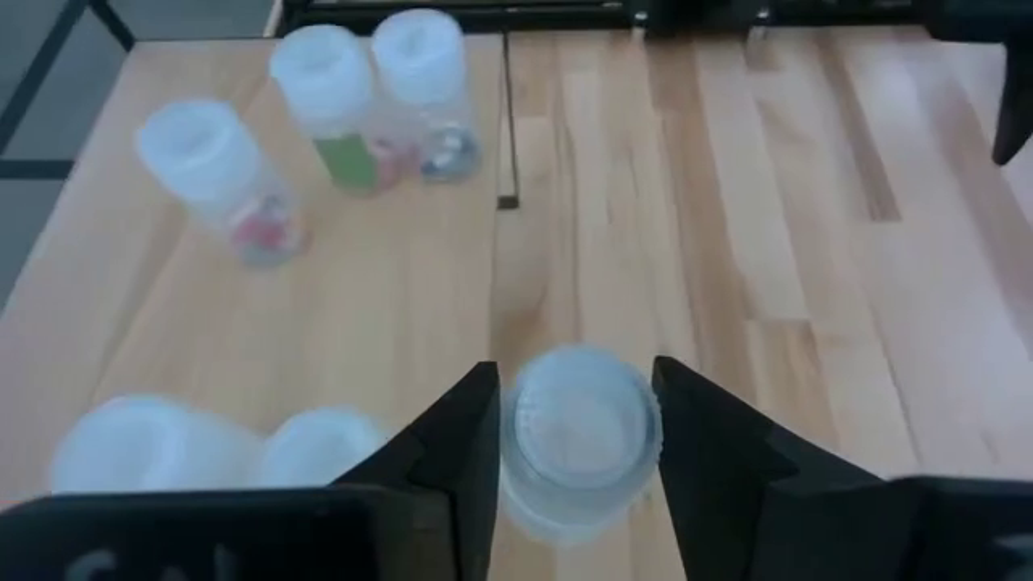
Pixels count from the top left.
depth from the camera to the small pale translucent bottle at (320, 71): 7 inches
